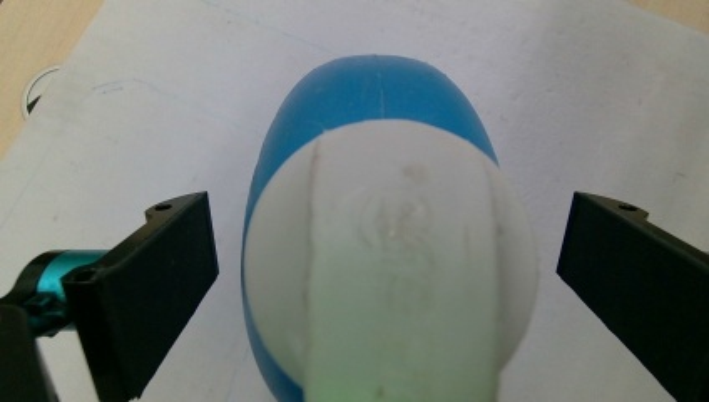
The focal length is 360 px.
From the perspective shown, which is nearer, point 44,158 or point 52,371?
point 52,371

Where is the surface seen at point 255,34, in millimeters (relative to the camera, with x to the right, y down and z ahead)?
(-69, -116, 251)

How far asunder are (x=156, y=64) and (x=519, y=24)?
25.2 cm

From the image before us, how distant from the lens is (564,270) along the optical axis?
103mm

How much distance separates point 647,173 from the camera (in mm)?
234

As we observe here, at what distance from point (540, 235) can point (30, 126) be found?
0.343 metres

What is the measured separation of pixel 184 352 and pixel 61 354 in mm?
76

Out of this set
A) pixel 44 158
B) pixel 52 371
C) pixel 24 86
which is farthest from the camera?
pixel 24 86

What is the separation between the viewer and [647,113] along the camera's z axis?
0.240 meters

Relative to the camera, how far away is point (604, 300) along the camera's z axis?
8.6cm

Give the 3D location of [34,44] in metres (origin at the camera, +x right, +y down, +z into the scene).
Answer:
(-0.237, -0.115, 0.266)

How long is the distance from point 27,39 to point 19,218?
137mm

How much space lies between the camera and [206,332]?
22.1cm

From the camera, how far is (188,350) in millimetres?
219

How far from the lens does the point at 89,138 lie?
24.1cm

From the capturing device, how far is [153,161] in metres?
0.238

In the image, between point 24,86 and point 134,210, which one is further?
point 24,86
